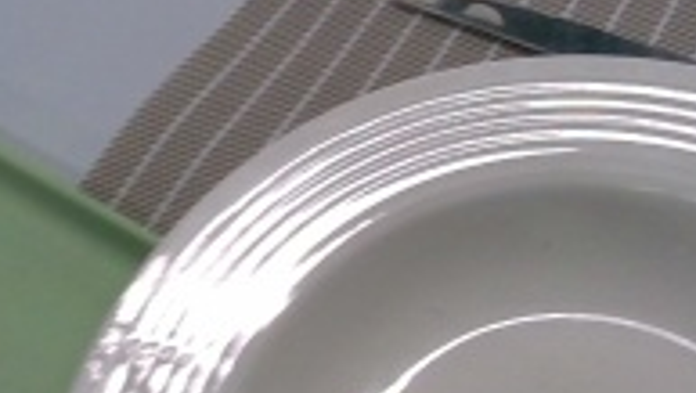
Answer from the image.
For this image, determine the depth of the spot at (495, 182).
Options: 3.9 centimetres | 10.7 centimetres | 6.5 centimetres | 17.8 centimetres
17.8 centimetres
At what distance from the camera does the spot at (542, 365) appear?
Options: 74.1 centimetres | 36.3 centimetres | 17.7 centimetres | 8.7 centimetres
17.7 centimetres
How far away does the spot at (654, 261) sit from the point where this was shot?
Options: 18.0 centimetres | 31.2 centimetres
18.0 centimetres
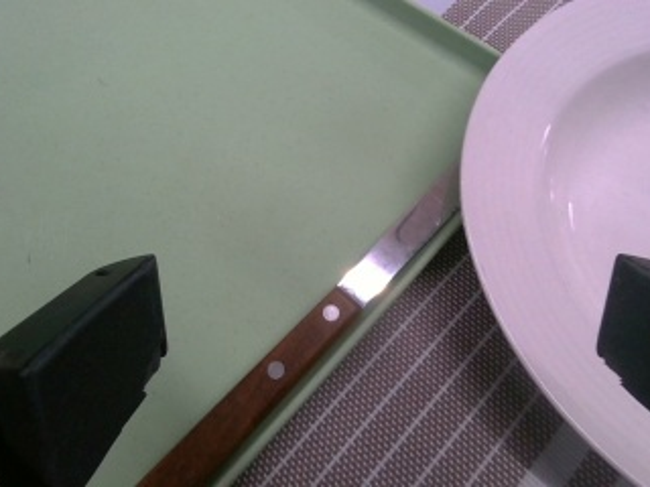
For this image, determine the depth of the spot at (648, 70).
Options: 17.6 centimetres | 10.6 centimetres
17.6 centimetres
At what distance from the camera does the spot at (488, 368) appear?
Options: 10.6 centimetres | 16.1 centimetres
16.1 centimetres
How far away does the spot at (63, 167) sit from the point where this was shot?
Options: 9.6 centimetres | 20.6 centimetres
20.6 centimetres
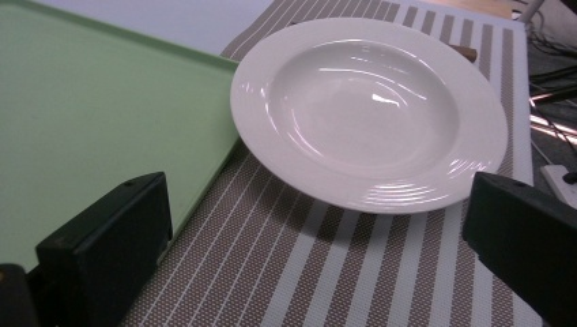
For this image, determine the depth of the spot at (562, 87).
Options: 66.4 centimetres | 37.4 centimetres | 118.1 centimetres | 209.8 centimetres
118.1 centimetres
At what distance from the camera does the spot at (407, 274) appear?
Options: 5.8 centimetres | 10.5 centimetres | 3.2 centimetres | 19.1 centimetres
19.1 centimetres
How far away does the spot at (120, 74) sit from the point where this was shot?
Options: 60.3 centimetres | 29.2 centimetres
29.2 centimetres
